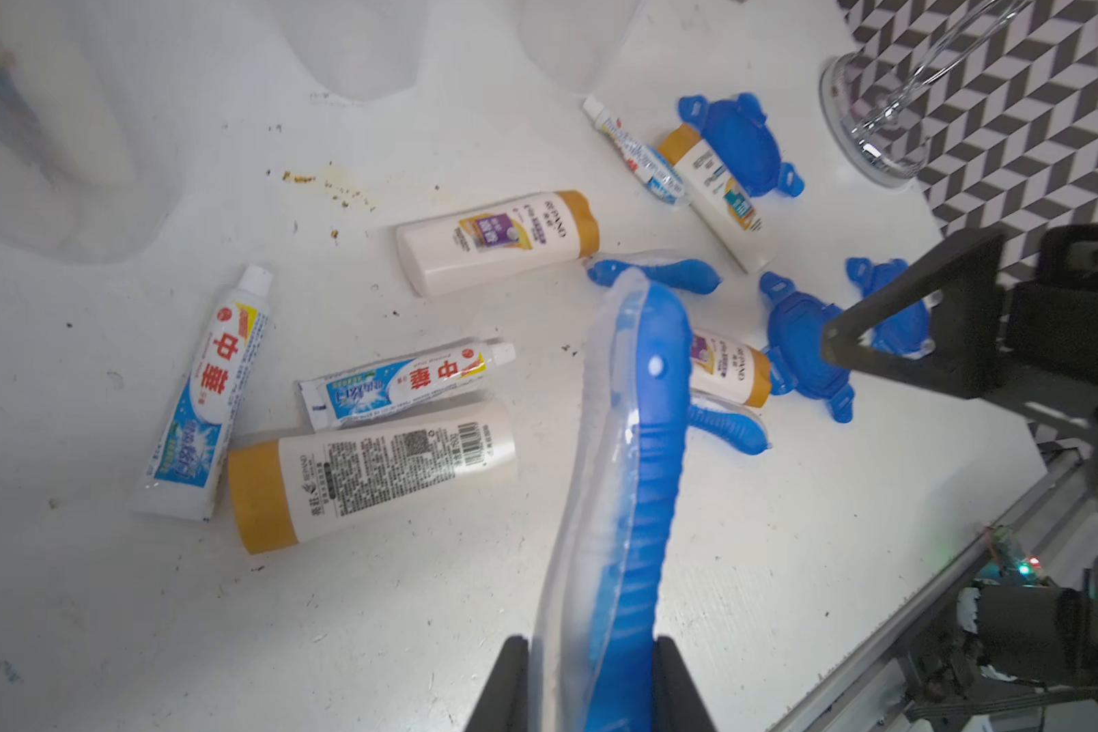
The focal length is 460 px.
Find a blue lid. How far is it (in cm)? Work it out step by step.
Position in the image: (728, 122)
Endpoints: (714, 102), (795, 195)
Size in pixels = sqrt((795 - 714)^2 + (195 - 102)^2) = 123 px
True size: about 10.9 cm
Distance = focal length * true size / size in pixels = 460 * 10.9 / 123 = 40.8 cm
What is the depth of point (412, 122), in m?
0.288
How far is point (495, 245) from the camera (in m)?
0.260
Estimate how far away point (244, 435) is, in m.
0.210
